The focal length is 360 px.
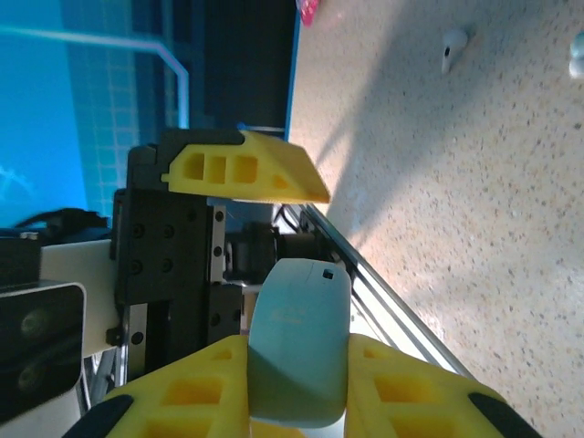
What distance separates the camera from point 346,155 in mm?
476

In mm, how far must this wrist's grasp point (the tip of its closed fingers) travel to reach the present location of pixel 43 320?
91

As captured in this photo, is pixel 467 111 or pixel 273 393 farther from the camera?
pixel 467 111

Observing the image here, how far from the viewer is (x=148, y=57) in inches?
26.06

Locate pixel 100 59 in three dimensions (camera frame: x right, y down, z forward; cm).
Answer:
(-35.0, -29.6, 64.3)

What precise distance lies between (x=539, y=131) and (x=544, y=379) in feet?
0.501

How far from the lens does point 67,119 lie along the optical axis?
0.665 metres

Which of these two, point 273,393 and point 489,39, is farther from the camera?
point 489,39

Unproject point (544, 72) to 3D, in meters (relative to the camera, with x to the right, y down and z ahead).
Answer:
(0.153, -0.092, 0.215)

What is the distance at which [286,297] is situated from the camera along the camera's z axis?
0.296 ft

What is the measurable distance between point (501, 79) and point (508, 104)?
20mm

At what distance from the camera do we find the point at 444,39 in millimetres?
277

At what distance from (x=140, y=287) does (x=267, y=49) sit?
0.672 m

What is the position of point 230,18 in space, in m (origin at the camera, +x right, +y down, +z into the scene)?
(-0.120, -0.389, 0.675)

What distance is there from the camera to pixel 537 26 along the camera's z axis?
0.219 m

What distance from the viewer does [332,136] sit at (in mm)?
519

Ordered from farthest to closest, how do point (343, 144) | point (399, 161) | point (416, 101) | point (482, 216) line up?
point (343, 144)
point (399, 161)
point (416, 101)
point (482, 216)

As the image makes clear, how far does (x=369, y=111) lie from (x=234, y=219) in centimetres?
48.9

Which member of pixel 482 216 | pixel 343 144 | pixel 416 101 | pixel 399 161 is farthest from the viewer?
pixel 343 144

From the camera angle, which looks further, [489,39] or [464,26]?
[464,26]

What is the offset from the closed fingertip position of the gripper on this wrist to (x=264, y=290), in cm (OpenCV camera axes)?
(-0.9, -1.7, 0.2)

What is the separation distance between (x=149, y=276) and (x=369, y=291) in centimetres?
31.0

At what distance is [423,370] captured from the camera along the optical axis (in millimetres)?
71

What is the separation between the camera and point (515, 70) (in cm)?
23.4

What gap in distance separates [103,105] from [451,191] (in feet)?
2.137

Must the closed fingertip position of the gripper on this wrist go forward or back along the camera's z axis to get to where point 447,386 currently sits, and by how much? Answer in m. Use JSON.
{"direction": "back", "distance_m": 0.028}

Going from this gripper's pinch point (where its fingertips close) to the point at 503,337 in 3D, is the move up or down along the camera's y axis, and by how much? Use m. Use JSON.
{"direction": "down", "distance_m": 0.045}
